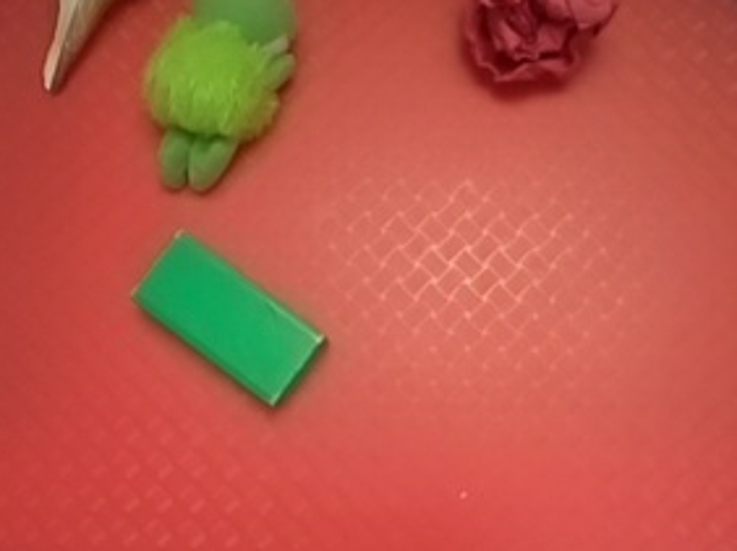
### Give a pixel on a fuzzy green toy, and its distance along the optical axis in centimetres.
<223, 77>, 30.1 centimeters

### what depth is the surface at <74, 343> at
31.0 centimeters

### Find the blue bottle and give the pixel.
This image doesn't seem to have a blue bottle in it.

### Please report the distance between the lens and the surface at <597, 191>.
30.8 centimeters

